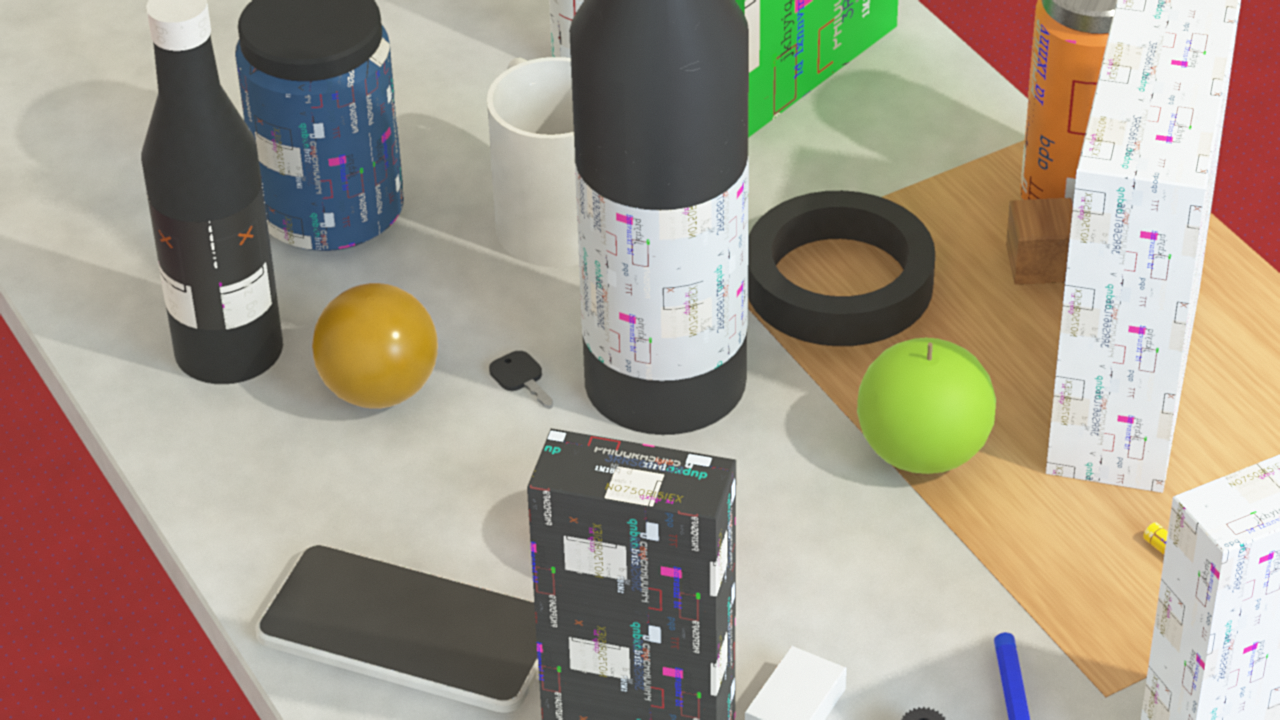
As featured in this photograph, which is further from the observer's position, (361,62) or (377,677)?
(361,62)

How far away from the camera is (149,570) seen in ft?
8.611

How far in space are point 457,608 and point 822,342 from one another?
0.275 m

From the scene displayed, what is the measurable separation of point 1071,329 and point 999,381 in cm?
12.8

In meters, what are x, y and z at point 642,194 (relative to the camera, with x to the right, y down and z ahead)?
(0.001, -0.082, 1.481)

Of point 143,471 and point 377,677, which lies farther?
point 143,471

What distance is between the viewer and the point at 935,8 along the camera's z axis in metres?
3.211

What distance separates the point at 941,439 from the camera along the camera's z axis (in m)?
1.524

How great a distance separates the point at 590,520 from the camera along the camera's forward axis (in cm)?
132.2

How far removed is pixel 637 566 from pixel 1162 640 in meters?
0.239

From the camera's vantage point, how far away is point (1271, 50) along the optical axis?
3145mm

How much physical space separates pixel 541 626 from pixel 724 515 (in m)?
0.114

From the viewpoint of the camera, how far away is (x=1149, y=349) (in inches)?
58.59

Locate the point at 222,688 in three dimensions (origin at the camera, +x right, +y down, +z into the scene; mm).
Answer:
(-351, 276, 2523)

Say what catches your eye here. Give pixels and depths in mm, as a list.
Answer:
- mug (534, 161): 1643 mm

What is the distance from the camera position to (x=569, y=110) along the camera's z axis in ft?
5.592

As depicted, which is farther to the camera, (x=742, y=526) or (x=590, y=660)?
(x=742, y=526)

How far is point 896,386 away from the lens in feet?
5.010
